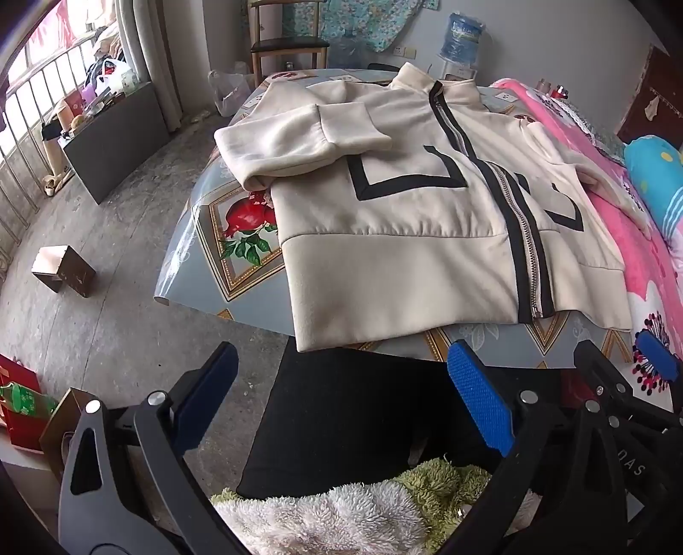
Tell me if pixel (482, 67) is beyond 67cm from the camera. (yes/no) Yes.
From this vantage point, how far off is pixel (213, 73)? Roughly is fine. 103cm.
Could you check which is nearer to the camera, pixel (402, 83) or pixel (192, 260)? Pixel (192, 260).
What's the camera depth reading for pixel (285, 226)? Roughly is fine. 22cm.
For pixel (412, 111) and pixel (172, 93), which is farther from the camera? Pixel (172, 93).
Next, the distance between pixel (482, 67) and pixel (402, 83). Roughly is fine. 179cm.
